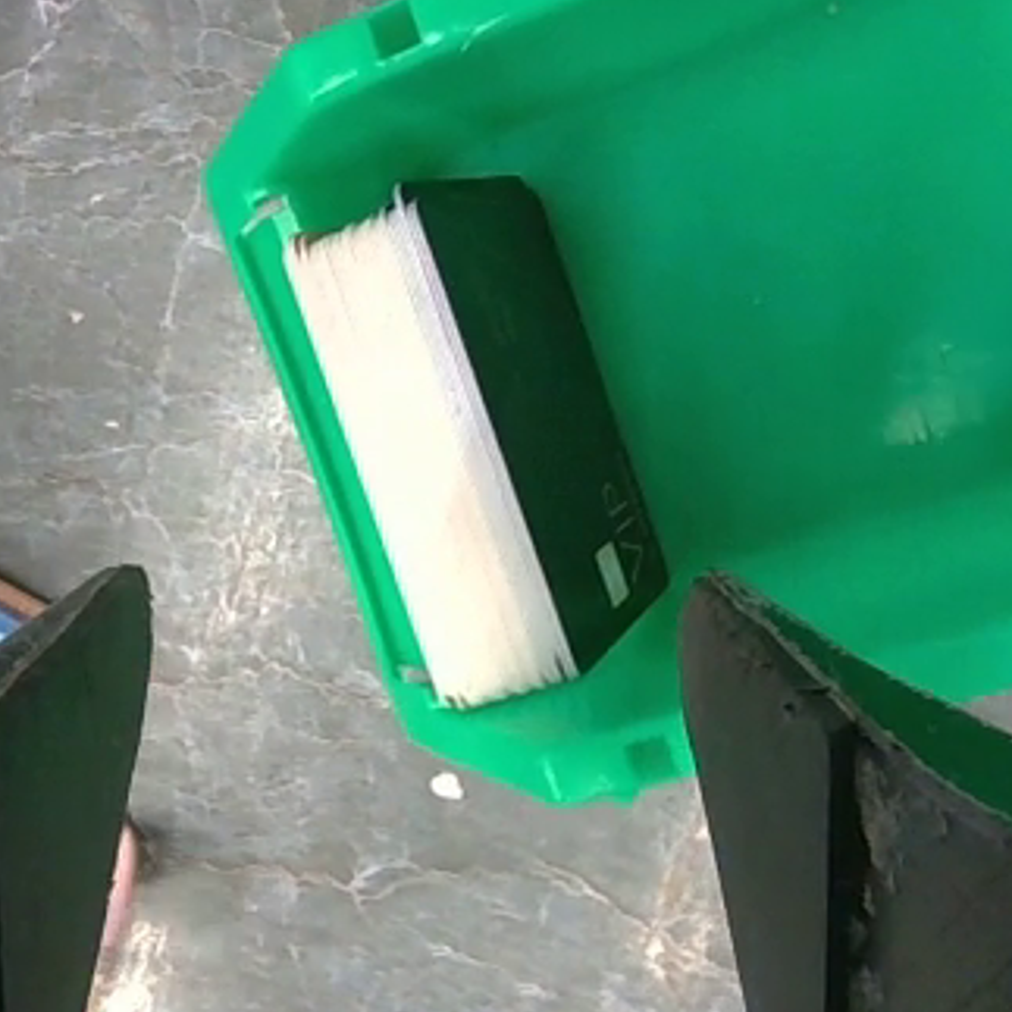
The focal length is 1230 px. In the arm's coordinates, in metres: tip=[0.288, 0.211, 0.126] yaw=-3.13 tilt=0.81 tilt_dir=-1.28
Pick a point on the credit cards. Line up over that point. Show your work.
Credit cards: pixel (480, 430)
Going straight down, the gripper lands at: (507, 514)
Error right in the picture ≈ -0.004 m
Error up in the picture ≈ 0.014 m
Picture right, in the arm's axes = (cos(yaw), sin(yaw)) = (cos(-3.13), sin(-3.13)) = (-1.000, -0.012)
Picture up, in the arm's axes = (-sin(yaw), cos(yaw)) = (0.012, -1.000)
Move = error right * picture right + error up * picture up = -0.004 * (-1.000, -0.012) + 0.014 * (0.012, -1.000) = (0.004, -0.014) m
New position = tip + move = (0.288, 0.211) + (0.004, -0.014) = (0.292, 0.197) m
Length of the move = sqrt(0.004^2 + (-0.014)^2) = 0.015 m
Lined up to begin with (within 0.02 m)? 0.015 < 0.02, so yes
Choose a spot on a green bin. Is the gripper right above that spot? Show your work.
Green bin: pixel (935, 227)
Going straight down, the gripper lands at: (507, 514)
Error right in the picture ≈ 0.073 m
Error up in the picture ≈ 0.049 m
Picture right, in the arm's axes = (cos(yaw), sin(yaw)) = (cos(-3.13), sin(-3.13)) = (-1.000, -0.012)
Picture up, in the arm's axes = (-sin(yaw), cos(yaw)) = (0.012, -1.000)
Move = error right * picture right + error up * picture up = 0.073 * (-1.000, -0.012) + 0.049 * (0.012, -1.000) = (-0.072, -0.050) m
New position = tip + move = (0.288, 0.211) + (-0.072, -0.050) = (0.216, 0.161) m
Length of the move = sqrt((-0.072)^2 + (-0.050)^2) = 0.088 m
Lined up (within 0.02 m)? 0.088 >= 0.02, so no
